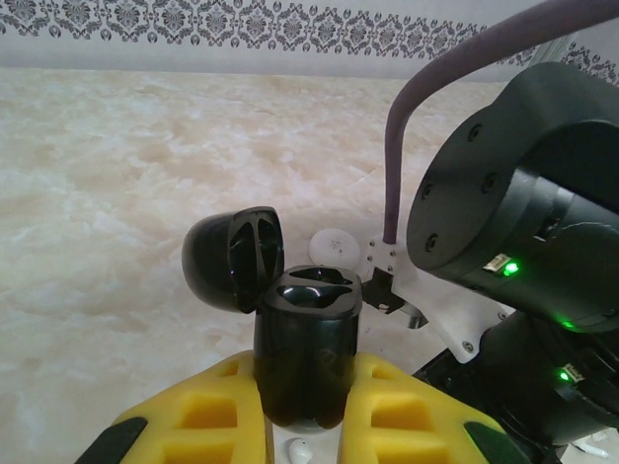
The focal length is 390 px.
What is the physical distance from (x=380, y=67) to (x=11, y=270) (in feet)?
2.135

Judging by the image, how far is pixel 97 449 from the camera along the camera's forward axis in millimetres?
54

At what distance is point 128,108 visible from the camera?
1.595 ft

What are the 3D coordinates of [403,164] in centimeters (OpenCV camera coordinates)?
(12.7, -9.2, 53.2)

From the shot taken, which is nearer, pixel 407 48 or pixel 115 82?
pixel 115 82

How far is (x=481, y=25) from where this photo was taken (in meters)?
0.738

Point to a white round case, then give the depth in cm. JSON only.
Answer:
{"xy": [334, 243], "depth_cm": 37.0}

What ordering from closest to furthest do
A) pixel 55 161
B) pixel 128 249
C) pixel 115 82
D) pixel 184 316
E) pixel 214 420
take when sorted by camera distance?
pixel 214 420 → pixel 184 316 → pixel 128 249 → pixel 55 161 → pixel 115 82

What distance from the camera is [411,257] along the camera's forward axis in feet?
0.458

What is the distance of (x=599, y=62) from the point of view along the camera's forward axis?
2.490 ft

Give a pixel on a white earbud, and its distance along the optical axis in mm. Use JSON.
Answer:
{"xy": [304, 452], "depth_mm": 256}

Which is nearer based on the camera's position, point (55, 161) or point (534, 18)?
point (534, 18)

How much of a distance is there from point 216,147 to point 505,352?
39.0 cm

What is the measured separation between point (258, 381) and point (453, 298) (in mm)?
152

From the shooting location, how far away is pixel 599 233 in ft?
0.341

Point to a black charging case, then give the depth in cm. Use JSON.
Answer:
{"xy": [307, 337], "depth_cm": 6.7}

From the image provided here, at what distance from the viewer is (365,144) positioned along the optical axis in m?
0.547

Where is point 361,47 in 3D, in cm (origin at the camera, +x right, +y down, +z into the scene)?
(9.1, -32.1, 67.9)

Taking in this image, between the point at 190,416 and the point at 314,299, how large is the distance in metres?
0.032

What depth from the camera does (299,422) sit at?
0.237 feet
